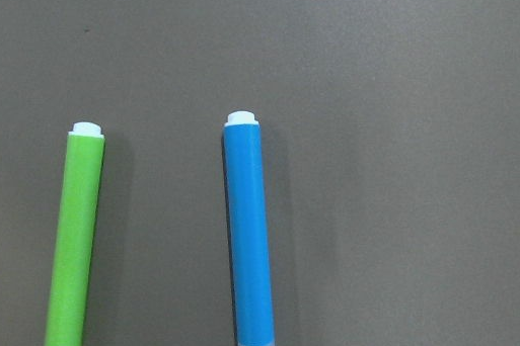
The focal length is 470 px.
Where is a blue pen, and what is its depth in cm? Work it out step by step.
Pixel: (250, 269)
Edges: (231, 247), (267, 245)
Apparent size = √((267 - 231)² + (247 - 245)²) = 36 px
Physical size ≈ 1.5 cm
Distance = focal length · physical size / apparent size = 470 · 1.5 / 36 = 19.6 cm
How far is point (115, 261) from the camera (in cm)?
21.1
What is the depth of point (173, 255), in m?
0.210
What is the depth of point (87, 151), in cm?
20.3
